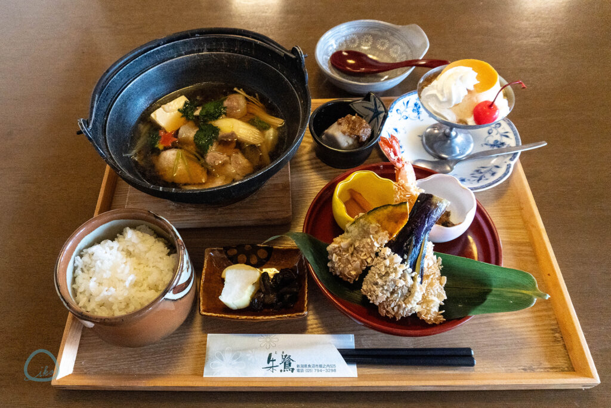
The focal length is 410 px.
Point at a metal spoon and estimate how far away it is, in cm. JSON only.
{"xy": [484, 153], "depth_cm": 38.6}
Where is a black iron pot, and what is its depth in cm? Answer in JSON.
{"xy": [186, 72], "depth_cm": 40.0}
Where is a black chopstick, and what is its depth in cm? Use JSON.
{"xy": [410, 356], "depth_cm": 30.0}
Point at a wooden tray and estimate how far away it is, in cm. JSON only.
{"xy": [491, 337], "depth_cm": 31.4}
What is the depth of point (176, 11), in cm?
57.4
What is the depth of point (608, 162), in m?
0.423
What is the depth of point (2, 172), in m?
0.424
